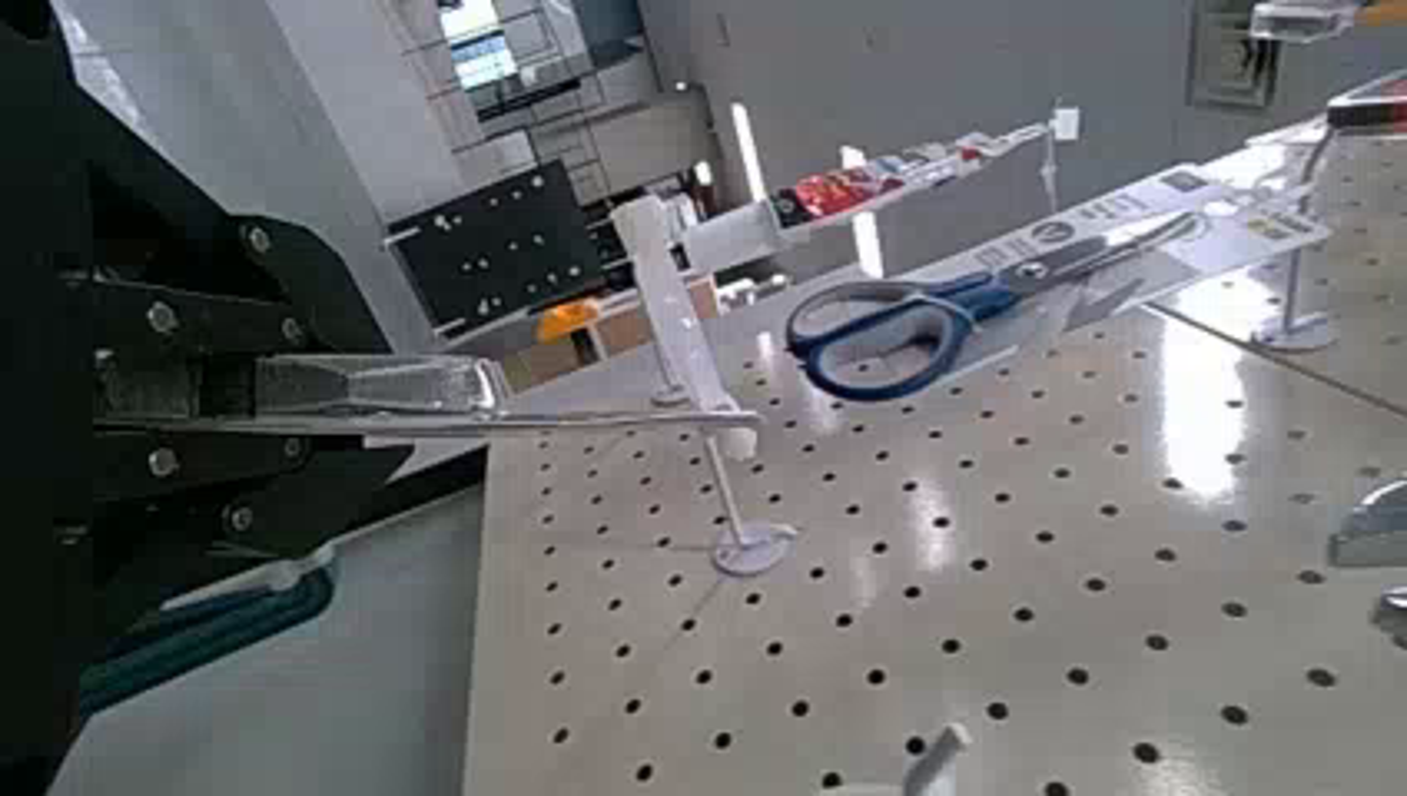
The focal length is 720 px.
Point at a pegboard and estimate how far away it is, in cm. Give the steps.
Pixel: (499, 250)
Opposite edges: (416, 283), (583, 219)
Apparent size = sqrt((583 - 416)^2 + (283 - 219)^2) = 179 px
Real size ≈ 107.0 cm
Depth = focal length * real size / apparent size = 720 * 107.0 / 179 = 430.4 cm
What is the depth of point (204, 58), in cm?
299.8
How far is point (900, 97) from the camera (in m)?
3.406
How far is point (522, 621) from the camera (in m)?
0.332
